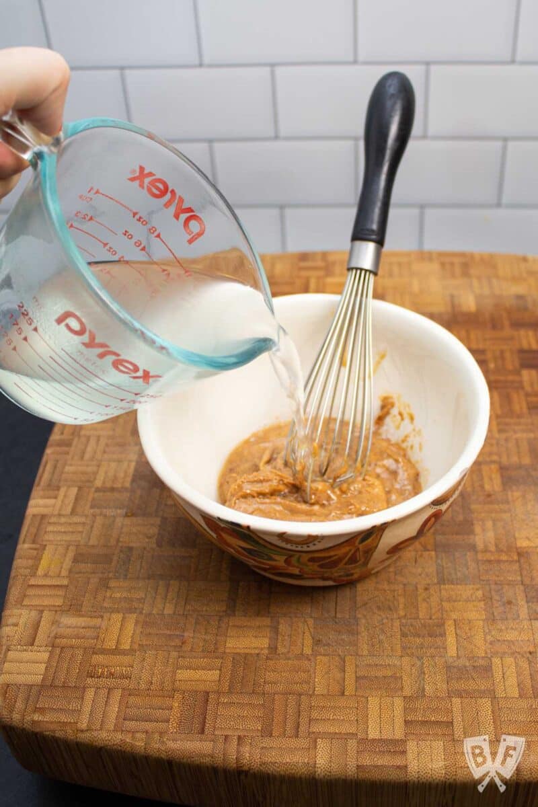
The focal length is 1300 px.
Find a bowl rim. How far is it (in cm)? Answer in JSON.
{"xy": [343, 523], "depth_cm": 60.4}
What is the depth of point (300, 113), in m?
1.016
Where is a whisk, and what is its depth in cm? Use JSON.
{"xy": [354, 307], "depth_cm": 72.7}
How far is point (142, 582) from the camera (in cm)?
67.4
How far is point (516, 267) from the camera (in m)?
0.866
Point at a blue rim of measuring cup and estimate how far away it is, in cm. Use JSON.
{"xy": [97, 287], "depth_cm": 51.9}
